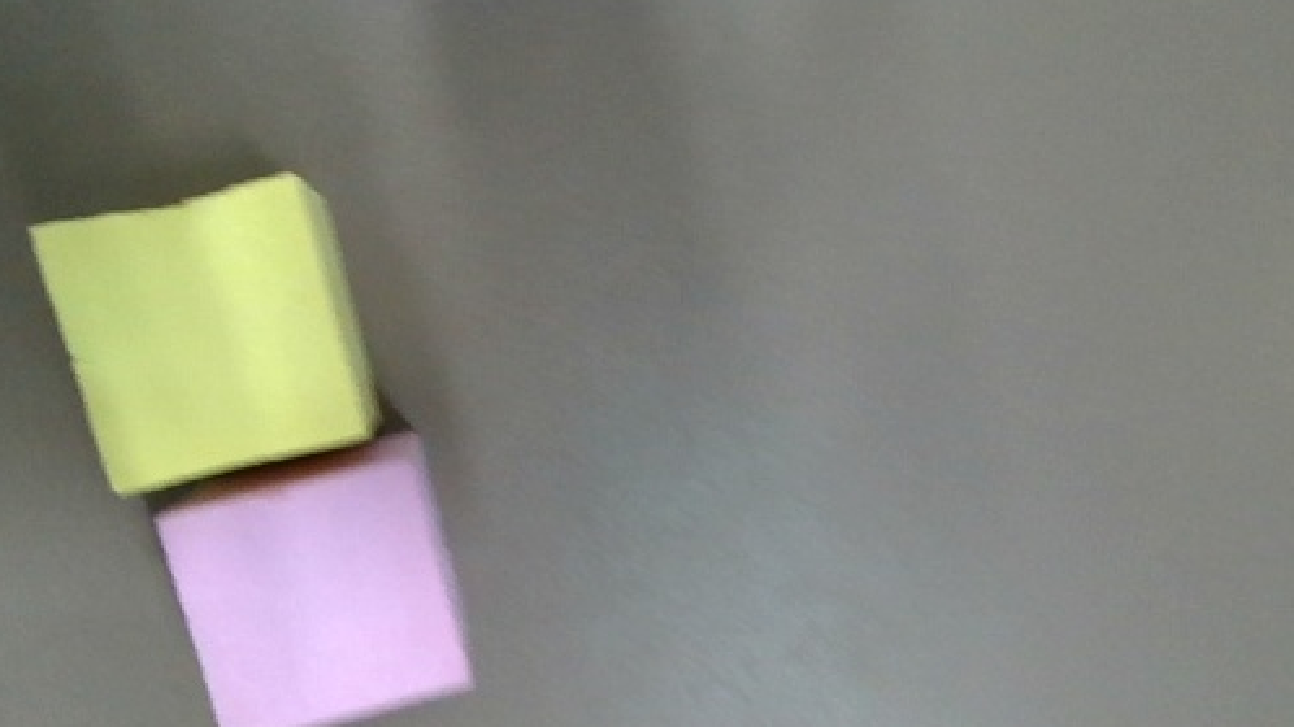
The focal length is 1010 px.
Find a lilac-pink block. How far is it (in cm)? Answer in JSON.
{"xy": [313, 575], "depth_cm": 24.0}
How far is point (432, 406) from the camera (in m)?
0.297
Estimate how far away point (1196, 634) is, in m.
0.371
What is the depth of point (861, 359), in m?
0.323
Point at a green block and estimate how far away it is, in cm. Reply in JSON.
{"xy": [201, 310], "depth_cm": 22.5}
